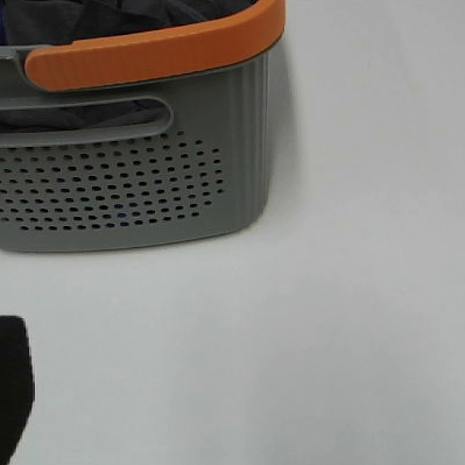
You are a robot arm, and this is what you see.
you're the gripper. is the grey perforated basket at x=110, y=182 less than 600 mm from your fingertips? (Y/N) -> Y
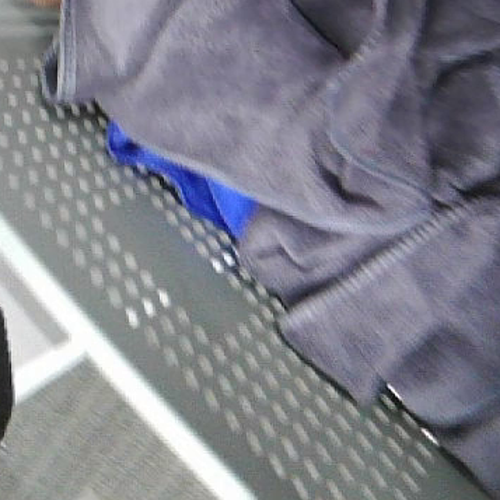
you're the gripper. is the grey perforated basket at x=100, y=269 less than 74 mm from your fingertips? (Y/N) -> N
